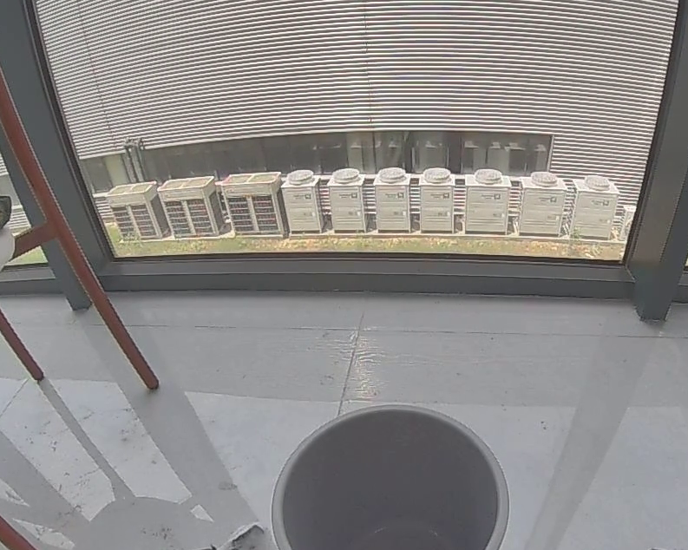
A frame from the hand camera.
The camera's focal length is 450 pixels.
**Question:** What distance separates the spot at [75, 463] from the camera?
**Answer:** 0.356 meters

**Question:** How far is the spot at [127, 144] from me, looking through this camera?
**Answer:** 0.527 meters

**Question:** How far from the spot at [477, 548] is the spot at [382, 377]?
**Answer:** 0.206 meters

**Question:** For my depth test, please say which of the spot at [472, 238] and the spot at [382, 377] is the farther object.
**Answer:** the spot at [472, 238]

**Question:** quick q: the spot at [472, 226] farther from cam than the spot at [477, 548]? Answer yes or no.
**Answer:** yes

